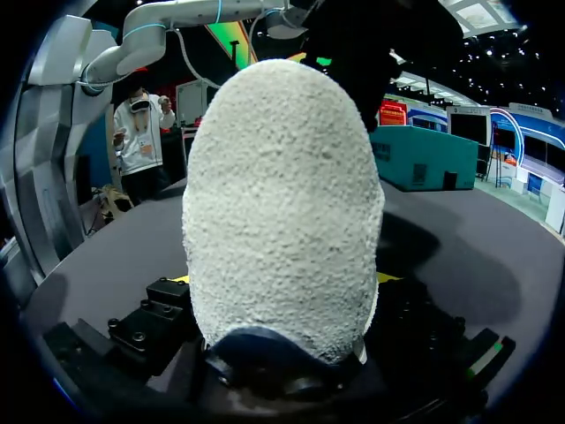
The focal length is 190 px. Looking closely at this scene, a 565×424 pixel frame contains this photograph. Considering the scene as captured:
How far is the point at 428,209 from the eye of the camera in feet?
0.817

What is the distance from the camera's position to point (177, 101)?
13.470 feet

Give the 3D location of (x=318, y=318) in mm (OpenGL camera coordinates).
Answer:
(10, -33, -46)

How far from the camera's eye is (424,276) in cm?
12.2

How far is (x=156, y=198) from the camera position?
39.5 cm

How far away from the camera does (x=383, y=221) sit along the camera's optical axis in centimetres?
22.9

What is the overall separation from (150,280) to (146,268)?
0.082 feet

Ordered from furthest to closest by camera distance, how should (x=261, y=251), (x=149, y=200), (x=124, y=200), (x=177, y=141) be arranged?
1. (x=177, y=141)
2. (x=124, y=200)
3. (x=149, y=200)
4. (x=261, y=251)

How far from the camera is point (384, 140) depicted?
40.7 cm

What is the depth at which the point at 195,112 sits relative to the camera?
4212 mm

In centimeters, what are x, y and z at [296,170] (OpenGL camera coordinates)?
(0.3, 0.9, -4.8)

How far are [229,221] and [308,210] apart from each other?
21mm

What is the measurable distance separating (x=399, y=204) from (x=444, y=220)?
0.089m

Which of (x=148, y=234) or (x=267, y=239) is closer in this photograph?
(x=267, y=239)

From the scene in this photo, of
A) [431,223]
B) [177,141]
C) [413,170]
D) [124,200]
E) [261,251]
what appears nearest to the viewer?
[261,251]

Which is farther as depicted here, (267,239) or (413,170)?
(413,170)

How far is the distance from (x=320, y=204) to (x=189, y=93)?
18.704 feet

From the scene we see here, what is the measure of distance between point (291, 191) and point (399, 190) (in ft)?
1.288

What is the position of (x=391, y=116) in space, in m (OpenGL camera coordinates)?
(3.993, 3.274, -5.604)

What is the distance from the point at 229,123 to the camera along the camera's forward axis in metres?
0.050

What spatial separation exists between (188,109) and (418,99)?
27.705ft

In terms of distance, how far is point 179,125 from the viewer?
5.919 ft

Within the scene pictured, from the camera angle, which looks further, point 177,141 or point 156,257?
point 177,141
